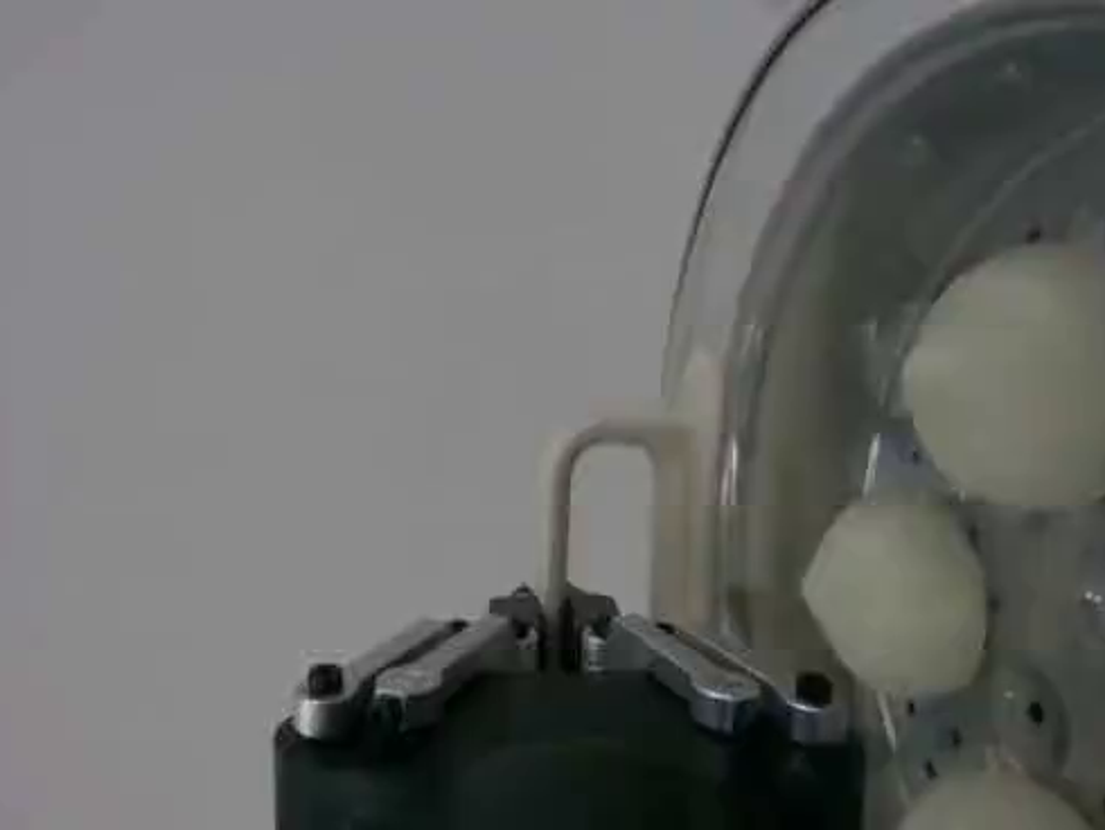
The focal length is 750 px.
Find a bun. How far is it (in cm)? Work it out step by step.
Location: (1040, 375)
Edge pixels: (1039, 240), (1039, 508)
Size in pixels = 508 - 240 = 268 px
Physical size: about 7.4 cm
Depth = focal length * physical size / size in pixels = 750 * 7.4 / 268 = 20.7 cm
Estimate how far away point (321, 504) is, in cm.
48.1
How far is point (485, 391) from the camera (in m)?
0.48
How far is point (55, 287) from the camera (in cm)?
45.0
